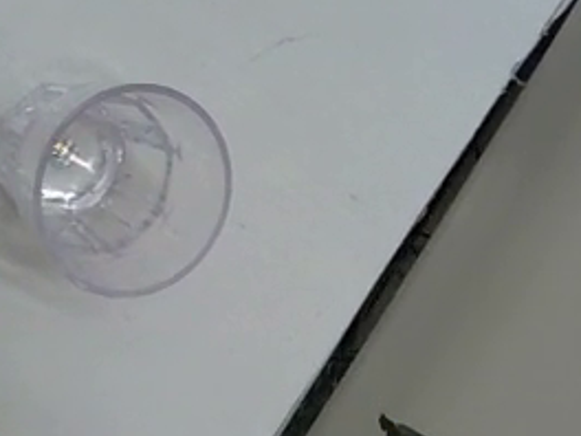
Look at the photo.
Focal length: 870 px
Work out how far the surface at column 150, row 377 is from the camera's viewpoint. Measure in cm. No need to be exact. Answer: I'd say 46 cm.
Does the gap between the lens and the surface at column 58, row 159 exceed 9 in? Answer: yes
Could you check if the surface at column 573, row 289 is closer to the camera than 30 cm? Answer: no
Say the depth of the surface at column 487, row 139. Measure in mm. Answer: Close to 614 mm.
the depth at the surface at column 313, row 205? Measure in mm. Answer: I'd estimate 495 mm.
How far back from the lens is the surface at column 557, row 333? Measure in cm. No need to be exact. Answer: I'd estimate 51 cm.
